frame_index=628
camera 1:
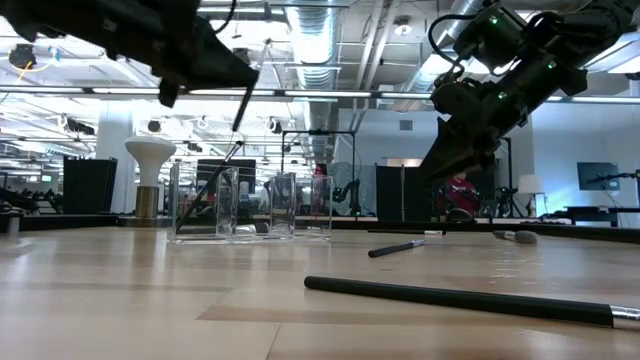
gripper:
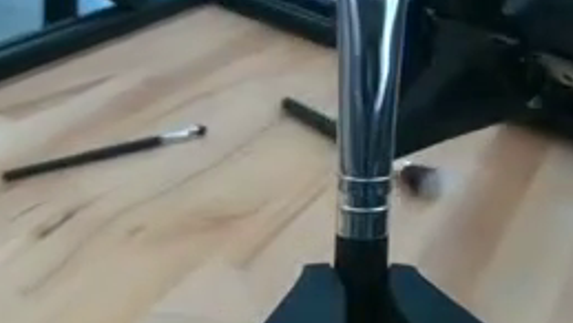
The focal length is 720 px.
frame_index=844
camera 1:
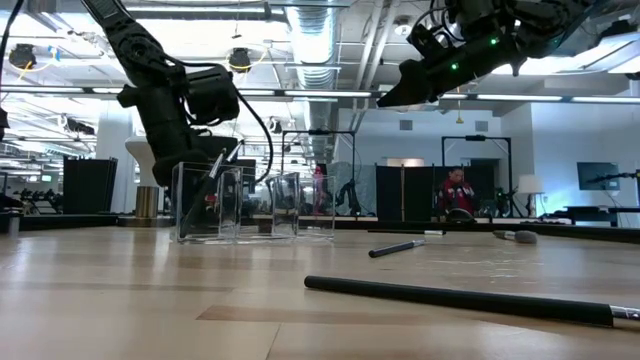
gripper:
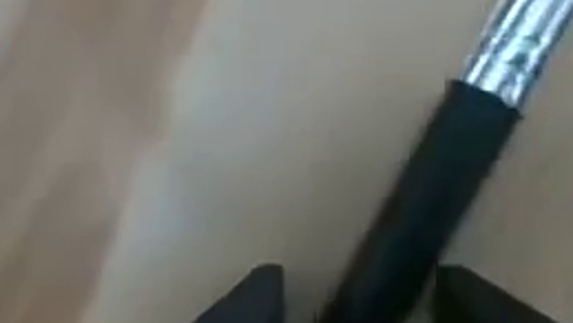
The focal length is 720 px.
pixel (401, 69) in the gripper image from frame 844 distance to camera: 111 mm
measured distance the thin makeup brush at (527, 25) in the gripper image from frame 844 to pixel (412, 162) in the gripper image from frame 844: 28 mm
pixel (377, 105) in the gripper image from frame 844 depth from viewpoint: 111 mm
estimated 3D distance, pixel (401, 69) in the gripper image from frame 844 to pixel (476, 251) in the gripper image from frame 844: 30 mm
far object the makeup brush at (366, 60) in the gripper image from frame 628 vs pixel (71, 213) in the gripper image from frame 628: pixel (71, 213) in the gripper image from frame 628
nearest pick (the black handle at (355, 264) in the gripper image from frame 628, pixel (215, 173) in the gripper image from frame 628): the black handle at (355, 264) in the gripper image from frame 628
